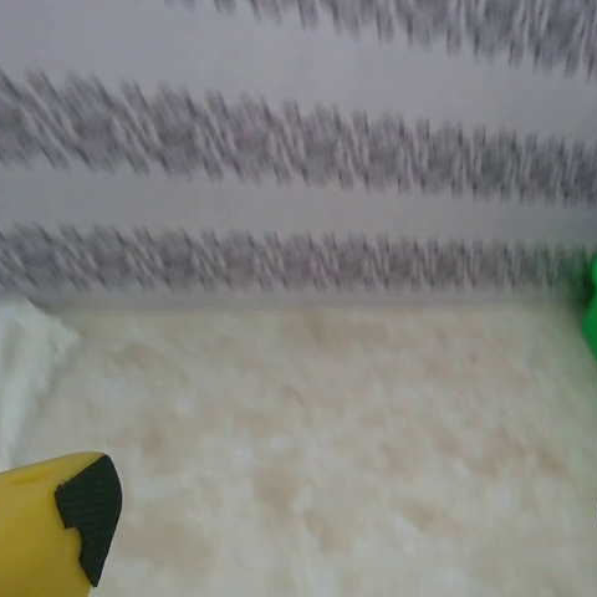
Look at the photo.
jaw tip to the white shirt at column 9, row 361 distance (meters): 0.429
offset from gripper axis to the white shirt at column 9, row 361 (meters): left: 0.294, down: 0.152
